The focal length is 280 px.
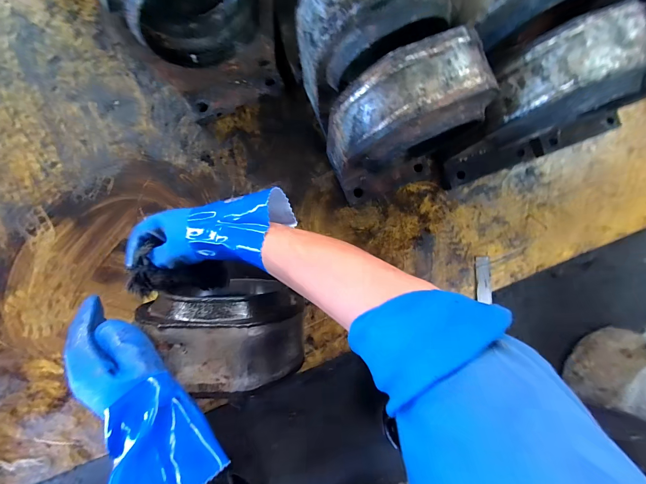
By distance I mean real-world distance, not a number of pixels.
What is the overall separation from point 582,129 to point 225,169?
2.746 ft

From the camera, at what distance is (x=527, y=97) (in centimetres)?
38.9

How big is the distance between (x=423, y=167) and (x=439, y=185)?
6.9 centimetres

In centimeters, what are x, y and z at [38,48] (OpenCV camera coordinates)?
(-60.1, -40.8, 59.4)

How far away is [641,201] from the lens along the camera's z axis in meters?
0.730

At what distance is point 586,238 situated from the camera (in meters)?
0.721

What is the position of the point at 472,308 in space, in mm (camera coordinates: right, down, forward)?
(106, 47, 200)

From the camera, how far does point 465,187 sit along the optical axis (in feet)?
2.188

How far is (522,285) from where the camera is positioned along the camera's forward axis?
71.0cm

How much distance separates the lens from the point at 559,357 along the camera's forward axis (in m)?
0.695

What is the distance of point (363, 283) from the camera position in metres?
0.238

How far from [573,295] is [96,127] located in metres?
1.180

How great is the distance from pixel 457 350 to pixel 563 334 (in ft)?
2.447

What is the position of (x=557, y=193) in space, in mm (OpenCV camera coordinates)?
(597, -124, 715)

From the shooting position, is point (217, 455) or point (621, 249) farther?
point (621, 249)

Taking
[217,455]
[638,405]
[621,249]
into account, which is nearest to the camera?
[217,455]

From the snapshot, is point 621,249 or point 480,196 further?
point 621,249

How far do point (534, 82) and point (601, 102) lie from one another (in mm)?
86

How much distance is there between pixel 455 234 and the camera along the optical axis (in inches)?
26.20

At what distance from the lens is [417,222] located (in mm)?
654

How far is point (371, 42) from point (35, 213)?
29.13 inches

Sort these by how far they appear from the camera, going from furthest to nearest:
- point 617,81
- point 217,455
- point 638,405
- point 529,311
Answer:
point 529,311, point 638,405, point 617,81, point 217,455

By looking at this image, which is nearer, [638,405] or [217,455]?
[217,455]
